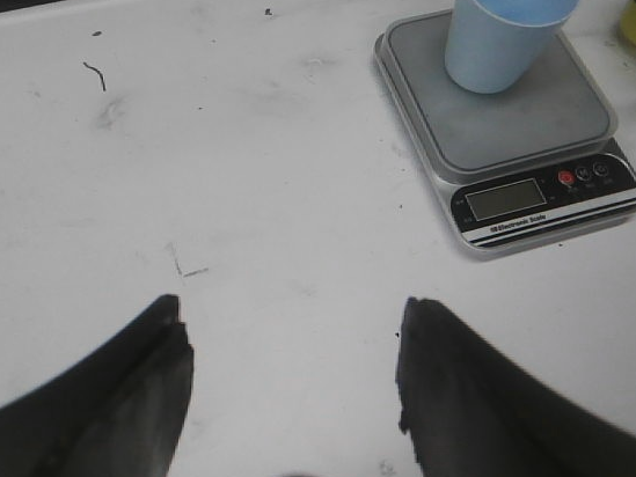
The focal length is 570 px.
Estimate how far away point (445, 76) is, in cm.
42.8
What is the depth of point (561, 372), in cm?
37.1
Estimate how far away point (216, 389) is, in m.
0.358
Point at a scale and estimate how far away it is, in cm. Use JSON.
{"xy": [528, 169], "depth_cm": 41.6}
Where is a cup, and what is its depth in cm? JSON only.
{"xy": [516, 0], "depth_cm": 40.0}
